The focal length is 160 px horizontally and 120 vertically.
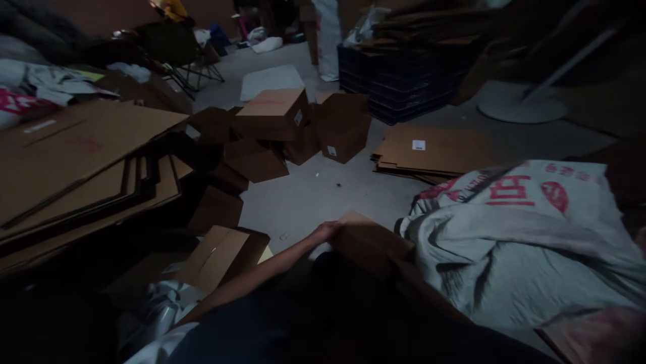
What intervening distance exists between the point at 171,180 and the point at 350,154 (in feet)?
2.479

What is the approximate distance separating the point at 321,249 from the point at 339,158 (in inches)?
23.16

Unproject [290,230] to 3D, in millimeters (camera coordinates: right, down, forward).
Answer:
(-127, 297, 718)

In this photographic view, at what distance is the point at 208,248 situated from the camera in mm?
527

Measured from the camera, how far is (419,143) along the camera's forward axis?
735mm

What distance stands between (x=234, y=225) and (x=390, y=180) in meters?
0.807

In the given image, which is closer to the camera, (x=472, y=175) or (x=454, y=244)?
(x=454, y=244)

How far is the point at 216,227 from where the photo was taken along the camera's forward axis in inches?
22.30

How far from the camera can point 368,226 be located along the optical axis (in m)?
0.481

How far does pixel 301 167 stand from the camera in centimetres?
93.1

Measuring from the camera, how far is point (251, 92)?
98.6 centimetres

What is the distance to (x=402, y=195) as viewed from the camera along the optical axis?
711 millimetres

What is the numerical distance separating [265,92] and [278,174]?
495 mm

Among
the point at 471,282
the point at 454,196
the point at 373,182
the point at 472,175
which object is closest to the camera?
the point at 471,282

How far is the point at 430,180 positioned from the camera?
70.1 centimetres

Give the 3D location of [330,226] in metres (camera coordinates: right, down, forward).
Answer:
(0.039, 0.186, 0.493)

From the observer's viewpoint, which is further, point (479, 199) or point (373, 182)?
point (373, 182)

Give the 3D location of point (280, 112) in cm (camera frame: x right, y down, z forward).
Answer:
(-13.5, -32.8, 56.4)

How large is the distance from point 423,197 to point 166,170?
89.8 cm

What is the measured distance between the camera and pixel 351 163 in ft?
2.875

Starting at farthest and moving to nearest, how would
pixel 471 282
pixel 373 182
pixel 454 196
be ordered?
pixel 373 182 → pixel 454 196 → pixel 471 282

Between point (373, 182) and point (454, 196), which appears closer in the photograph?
point (454, 196)

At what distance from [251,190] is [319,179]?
1.303 feet
